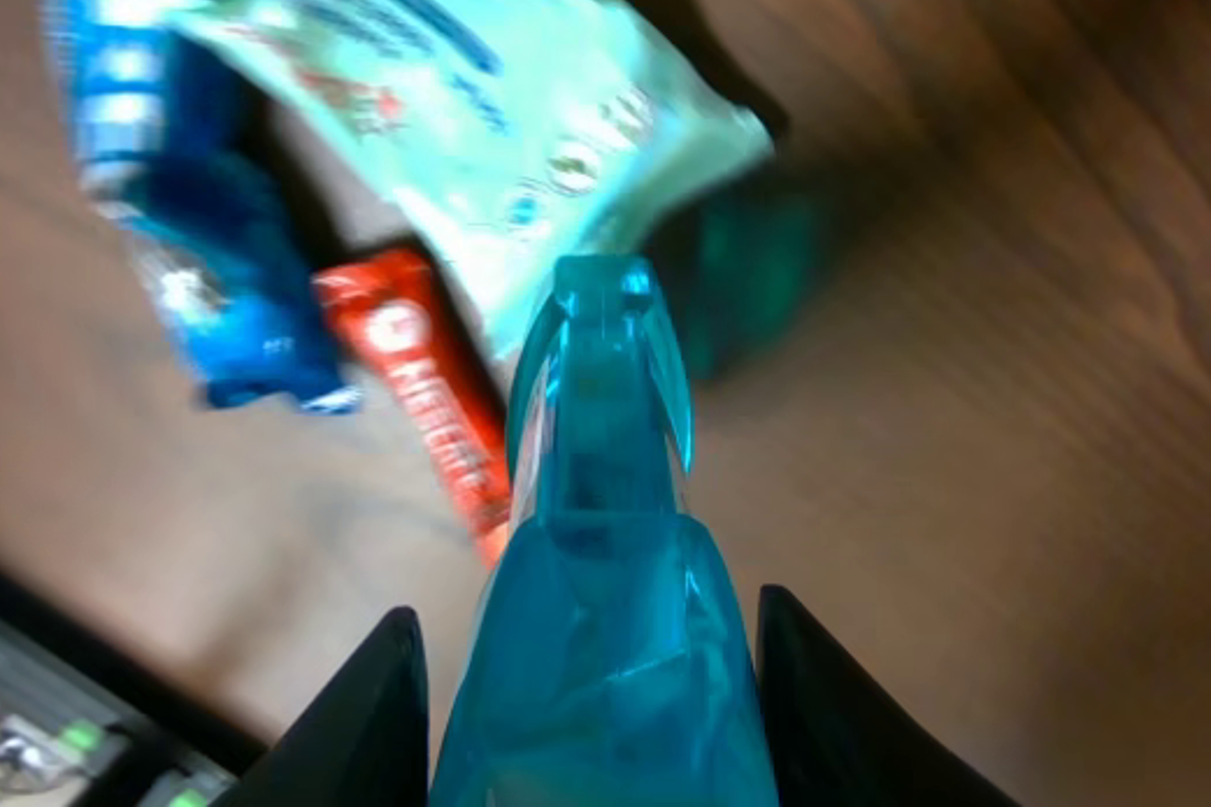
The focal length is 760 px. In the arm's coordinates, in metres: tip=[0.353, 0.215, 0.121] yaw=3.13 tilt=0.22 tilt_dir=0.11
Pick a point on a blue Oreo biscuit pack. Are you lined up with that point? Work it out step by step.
Blue Oreo biscuit pack: pixel (152, 96)
Where the gripper would land: (676, 310)
Offset right in the picture: about -0.125 m
Offset up in the picture: about 0.057 m
Picture right, in the arm's axes = (cos(yaw), sin(yaw)) = (cos(3.13), sin(3.13)) = (-1.000, 0.012)
Picture up, in the arm's axes = (-sin(yaw), cos(yaw)) = (-0.012, -1.000)
Move = offset right * picture right + offset up * picture up = -0.125 * (-1.000, 0.012) + 0.057 * (-0.012, -1.000) = (0.124, -0.059) m
Goal = tip + move = (0.353, 0.215) + (0.124, -0.059) = (0.477, 0.156) m
Distance to move = sqrt(0.124^2 + (-0.059)^2) = 0.137 m
Lined up (within 0.02 m)? 0.137 >= 0.02, so no
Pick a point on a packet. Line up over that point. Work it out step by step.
Packet: pixel (510, 101)
Where the gripper would land: (676, 310)
Offset right in the picture: about -0.038 m
Offset up in the picture: about 0.056 m
Picture right, in the arm's axes = (cos(yaw), sin(yaw)) = (cos(3.13), sin(3.13)) = (-1.000, 0.012)
Picture up, in the arm's axes = (-sin(yaw), cos(yaw)) = (-0.012, -1.000)
Move = offset right * picture right + offset up * picture up = -0.038 * (-1.000, 0.012) + 0.056 * (-0.012, -1.000) = (0.037, -0.056) m
Goal = tip + move = (0.353, 0.215) + (0.037, -0.056) = (0.390, 0.159) m
Distance to move = sqrt(0.037^2 + (-0.056)^2) = 0.067 m
Lined up already (within 0.02 m)? 0.067 >= 0.02, so no
